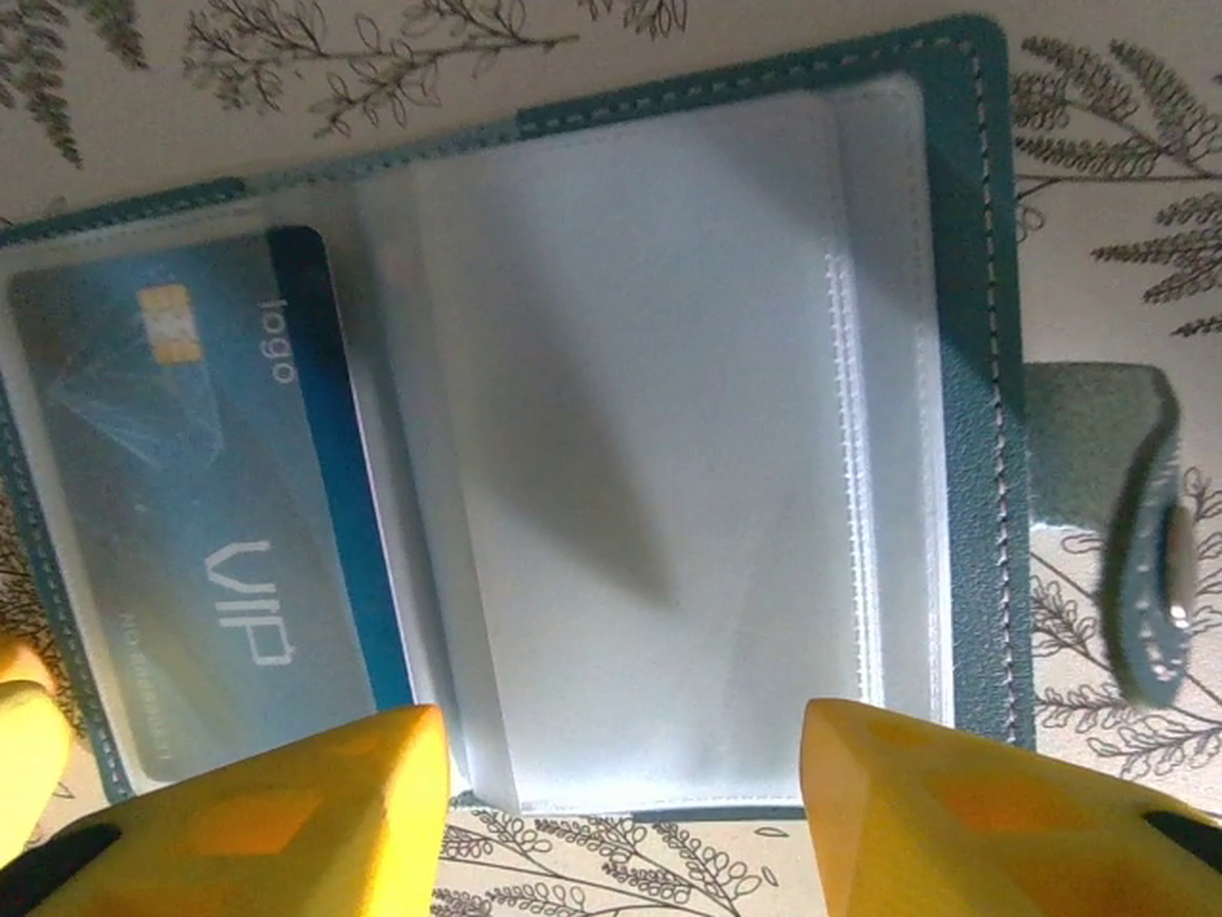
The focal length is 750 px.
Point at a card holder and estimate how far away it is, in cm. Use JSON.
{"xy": [655, 438], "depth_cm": 9.7}
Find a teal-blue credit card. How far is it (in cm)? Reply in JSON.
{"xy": [188, 371], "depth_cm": 10.8}
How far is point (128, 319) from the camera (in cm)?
10.8
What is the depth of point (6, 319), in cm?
11.2
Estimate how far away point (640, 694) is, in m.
0.106
